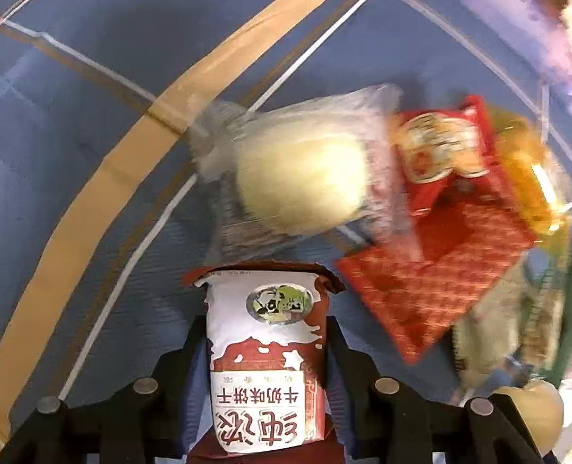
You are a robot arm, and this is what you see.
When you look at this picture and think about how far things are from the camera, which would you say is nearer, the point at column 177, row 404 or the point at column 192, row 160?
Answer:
point at column 177, row 404
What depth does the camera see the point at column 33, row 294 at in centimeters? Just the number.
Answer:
11.9
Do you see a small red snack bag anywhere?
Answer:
yes
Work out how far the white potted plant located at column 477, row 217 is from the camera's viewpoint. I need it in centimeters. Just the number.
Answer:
not in this picture
